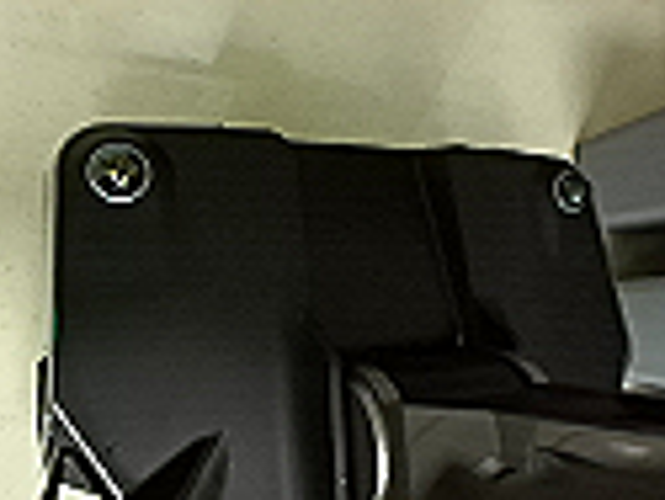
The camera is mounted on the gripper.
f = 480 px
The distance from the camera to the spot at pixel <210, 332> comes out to 42.9 centimeters.
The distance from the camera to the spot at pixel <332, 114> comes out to 85.9 centimeters.
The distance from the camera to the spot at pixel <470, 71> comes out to 100.7 centimeters.
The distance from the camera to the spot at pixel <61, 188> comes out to 40.6 centimeters.
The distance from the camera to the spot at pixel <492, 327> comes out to 54.5 centimeters.
